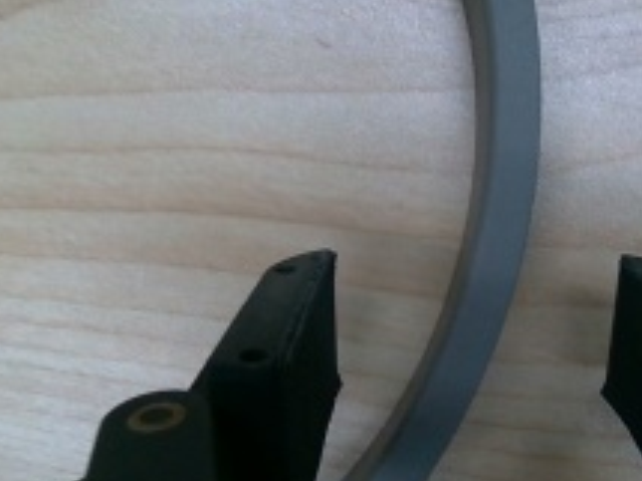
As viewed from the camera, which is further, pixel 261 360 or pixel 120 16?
pixel 120 16

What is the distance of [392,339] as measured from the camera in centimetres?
11.3

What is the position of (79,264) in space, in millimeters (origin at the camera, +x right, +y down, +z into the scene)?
(-42, 4, 122)

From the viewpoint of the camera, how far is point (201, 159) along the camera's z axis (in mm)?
120

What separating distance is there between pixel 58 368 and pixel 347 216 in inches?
2.27

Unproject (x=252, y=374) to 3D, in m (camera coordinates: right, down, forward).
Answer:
(-0.007, 0.014, 0.067)

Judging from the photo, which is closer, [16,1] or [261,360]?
[261,360]

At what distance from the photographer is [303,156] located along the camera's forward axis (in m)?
0.117

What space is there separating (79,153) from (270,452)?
75mm

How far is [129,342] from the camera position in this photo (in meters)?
0.120

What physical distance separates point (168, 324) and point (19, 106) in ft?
0.155

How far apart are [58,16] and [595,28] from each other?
96 mm

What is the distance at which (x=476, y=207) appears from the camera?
0.102 metres

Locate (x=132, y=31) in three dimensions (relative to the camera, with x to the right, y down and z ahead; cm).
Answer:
(-3.3, -3.7, 12.3)

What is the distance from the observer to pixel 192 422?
0.212 feet

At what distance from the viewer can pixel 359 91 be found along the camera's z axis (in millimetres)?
116

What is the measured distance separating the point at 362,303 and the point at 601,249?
4.3 centimetres

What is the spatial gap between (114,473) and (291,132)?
7.2 cm

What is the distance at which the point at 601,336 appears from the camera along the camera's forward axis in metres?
0.108

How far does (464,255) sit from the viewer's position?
0.106 m
